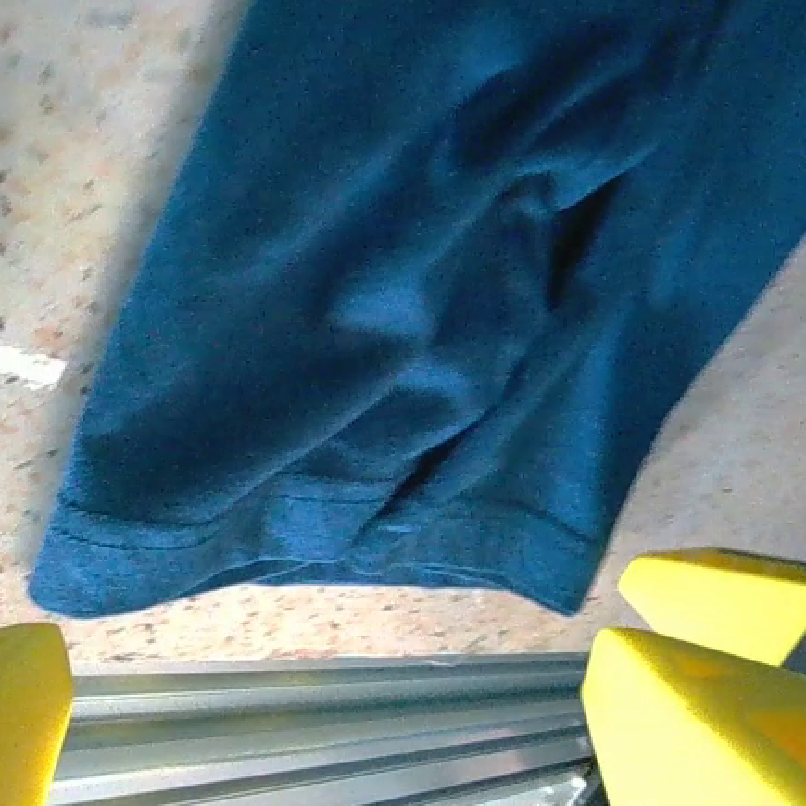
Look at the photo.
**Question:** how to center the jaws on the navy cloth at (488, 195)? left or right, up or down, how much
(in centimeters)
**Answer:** Right: 3.2 cm, up: 4.3 cm

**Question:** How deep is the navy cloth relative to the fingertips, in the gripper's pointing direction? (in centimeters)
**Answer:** 8.3 cm

